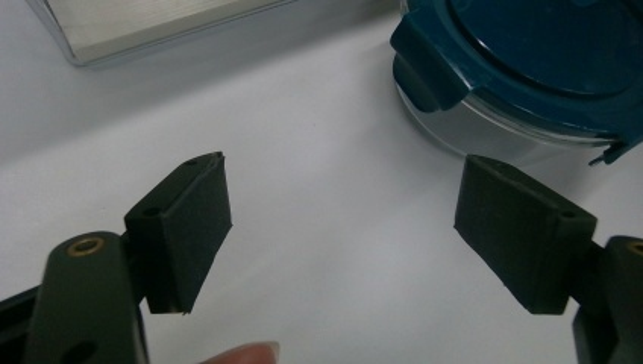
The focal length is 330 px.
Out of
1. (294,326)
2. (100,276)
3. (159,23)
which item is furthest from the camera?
(159,23)

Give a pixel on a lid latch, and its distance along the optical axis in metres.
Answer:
(425, 75), 0.148 metres

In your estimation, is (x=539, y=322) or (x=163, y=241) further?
(x=539, y=322)

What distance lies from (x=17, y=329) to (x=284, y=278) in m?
0.11

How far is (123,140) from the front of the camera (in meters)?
0.18

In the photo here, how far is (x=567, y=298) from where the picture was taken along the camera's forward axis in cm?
7.8

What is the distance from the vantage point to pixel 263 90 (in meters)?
0.21

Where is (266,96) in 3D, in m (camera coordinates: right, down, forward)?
(-0.034, -0.053, 0.204)

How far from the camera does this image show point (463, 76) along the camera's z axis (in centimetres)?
13.9

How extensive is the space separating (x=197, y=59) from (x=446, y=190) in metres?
0.17

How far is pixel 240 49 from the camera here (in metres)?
0.22

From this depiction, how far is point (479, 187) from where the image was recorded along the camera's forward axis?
0.10 m

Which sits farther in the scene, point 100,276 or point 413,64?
point 413,64

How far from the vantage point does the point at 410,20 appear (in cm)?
14.9

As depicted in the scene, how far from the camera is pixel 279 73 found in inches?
8.42

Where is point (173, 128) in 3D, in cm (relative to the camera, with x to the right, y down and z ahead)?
(-8.4, -3.1, 18.5)

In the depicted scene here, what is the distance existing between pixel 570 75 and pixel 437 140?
7.6 centimetres

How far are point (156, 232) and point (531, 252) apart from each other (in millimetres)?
87
